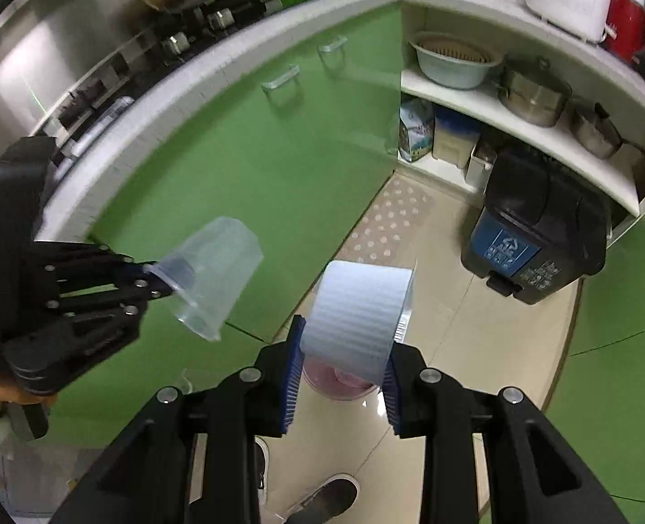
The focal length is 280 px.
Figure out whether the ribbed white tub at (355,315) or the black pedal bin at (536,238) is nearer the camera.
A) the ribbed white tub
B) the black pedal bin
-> A
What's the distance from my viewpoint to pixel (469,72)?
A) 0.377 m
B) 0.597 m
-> B
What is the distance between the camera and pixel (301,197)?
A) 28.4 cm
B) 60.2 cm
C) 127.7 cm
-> B
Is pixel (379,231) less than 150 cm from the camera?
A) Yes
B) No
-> A
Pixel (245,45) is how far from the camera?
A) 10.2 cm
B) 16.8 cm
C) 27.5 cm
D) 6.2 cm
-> C
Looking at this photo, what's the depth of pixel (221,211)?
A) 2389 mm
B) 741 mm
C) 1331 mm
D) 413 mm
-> D
